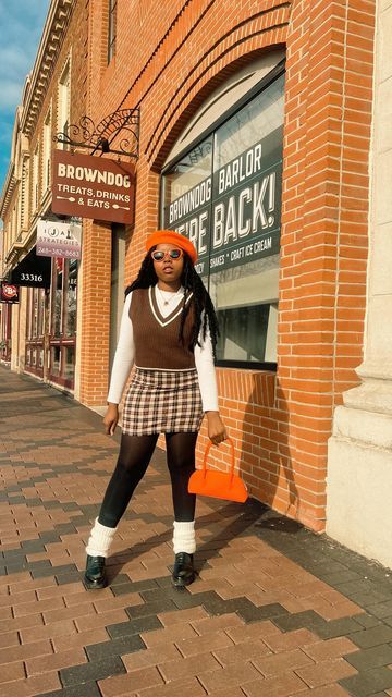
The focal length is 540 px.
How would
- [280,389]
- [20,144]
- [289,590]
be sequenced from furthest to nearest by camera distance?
[20,144] → [280,389] → [289,590]

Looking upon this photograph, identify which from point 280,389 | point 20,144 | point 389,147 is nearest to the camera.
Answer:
point 389,147

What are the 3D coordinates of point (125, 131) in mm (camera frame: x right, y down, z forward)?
(-1041, -3221, 7996)

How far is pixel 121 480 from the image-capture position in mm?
2859

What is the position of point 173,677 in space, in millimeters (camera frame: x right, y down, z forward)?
(-86, 1270, 2080)

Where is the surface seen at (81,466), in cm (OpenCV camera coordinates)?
(-115, 118, 538)

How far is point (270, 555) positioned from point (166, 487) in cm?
166

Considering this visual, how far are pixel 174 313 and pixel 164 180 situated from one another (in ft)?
15.9

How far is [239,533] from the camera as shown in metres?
3.63

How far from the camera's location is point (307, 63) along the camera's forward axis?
147 inches

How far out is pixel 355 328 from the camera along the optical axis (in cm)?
353

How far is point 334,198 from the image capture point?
3463mm

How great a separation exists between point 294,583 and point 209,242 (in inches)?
153

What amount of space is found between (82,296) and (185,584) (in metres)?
8.07

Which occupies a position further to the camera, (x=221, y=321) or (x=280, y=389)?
(x=221, y=321)

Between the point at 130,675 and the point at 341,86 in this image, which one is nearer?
the point at 130,675

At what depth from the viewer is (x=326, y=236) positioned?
3443mm

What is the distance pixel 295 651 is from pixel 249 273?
345 centimetres

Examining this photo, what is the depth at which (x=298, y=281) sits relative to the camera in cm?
374

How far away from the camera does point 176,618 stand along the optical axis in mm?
2514

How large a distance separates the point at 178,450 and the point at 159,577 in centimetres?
71

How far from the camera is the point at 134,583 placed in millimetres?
2877

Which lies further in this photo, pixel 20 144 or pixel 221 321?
pixel 20 144
